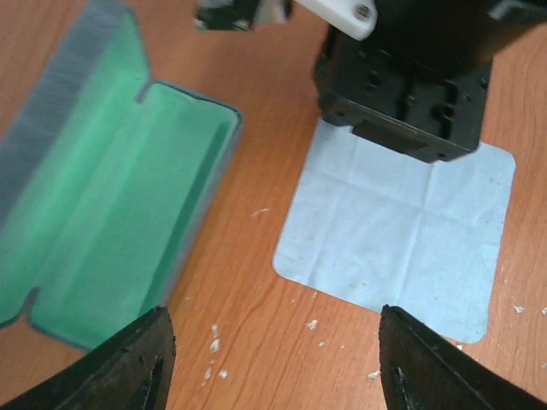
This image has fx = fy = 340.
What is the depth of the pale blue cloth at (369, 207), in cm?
22.5
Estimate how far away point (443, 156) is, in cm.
13.7
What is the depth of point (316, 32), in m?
0.243
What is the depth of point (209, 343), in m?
0.197
